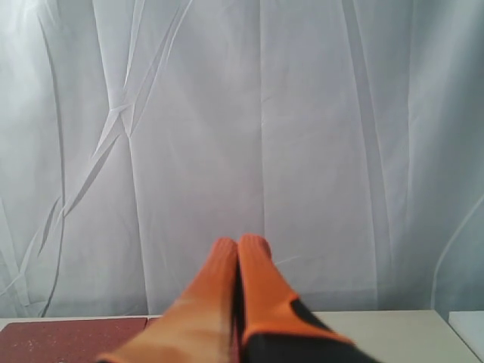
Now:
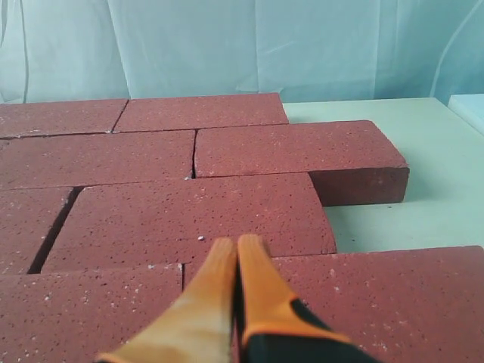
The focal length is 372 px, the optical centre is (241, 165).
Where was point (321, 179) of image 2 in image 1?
out of view
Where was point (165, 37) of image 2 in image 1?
[185, 250]
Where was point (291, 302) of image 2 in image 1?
on the gripper
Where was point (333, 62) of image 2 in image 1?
[336, 273]
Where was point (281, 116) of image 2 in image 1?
hidden
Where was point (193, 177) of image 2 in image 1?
out of view
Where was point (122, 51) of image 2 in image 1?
[145, 261]
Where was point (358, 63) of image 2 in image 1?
[359, 274]
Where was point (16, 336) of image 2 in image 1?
out of view
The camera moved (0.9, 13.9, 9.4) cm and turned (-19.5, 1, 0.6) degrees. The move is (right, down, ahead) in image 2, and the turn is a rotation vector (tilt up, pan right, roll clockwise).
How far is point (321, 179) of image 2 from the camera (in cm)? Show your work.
Same point in image 1: out of view, so can't triangulate
Depth by eye ≈ 40.8 cm
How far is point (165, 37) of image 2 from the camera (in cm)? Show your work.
Same point in image 1: (185, 250)
Lens distortion: small
With the camera's turn undone = (185, 250) rotated by (19.5, -1, -0.6) degrees = (180, 122)
Disparity in y = 122 - 37 = 85 px
Pixels from centre = 122 - 165 = -43 px
Depth = (focal length · move down - pixels from centre · move ahead) / disparity = (372 · 13.9 - (-43) · 9.4) / 85 = (5170.8 - (-404.2)) / 85 = 5575 / 85 = 65.6 cm
